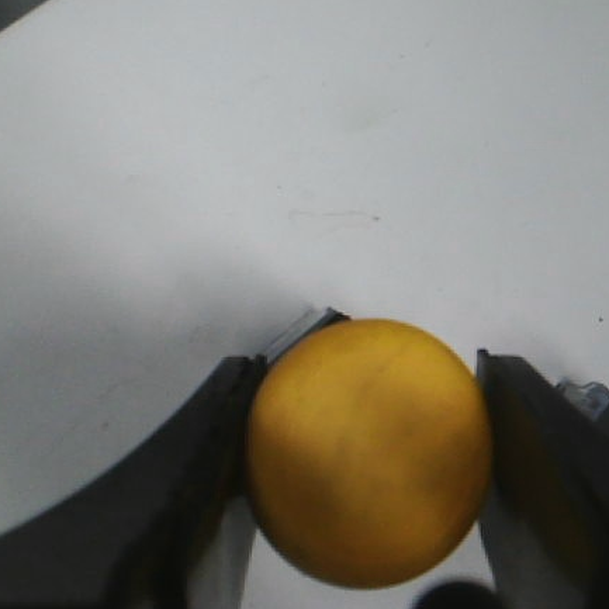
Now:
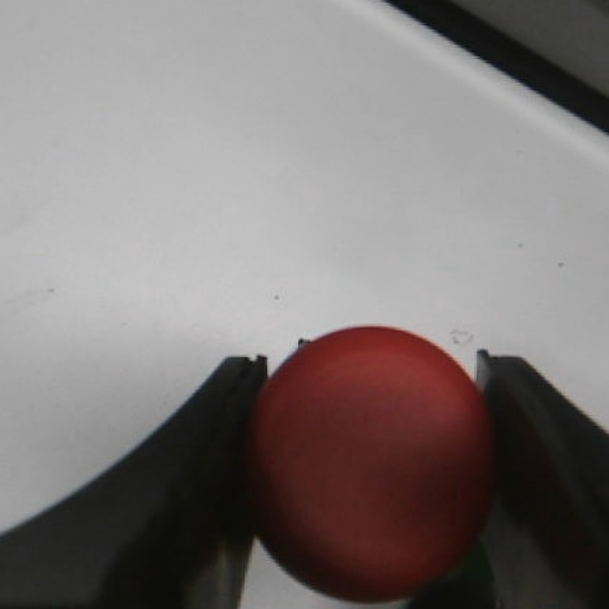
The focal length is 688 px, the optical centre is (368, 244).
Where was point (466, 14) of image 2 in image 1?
out of view
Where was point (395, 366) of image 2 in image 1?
moved
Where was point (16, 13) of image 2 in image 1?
out of view
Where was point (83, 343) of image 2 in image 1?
[410, 302]
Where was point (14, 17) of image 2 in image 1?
out of view
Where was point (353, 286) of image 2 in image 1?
out of view
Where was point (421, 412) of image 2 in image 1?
moved
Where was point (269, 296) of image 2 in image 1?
[607, 321]
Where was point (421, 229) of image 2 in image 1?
out of view
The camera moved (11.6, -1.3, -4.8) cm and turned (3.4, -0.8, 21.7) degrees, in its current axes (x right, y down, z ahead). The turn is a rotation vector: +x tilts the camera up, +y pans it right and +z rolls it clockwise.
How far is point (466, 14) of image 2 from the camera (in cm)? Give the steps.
Match in image 1: out of view, so can't triangulate
Estimated depth: about 29.8 cm
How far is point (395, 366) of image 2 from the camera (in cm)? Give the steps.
Match in image 1: it moved, so can't triangulate
Estimated depth: about 10.4 cm
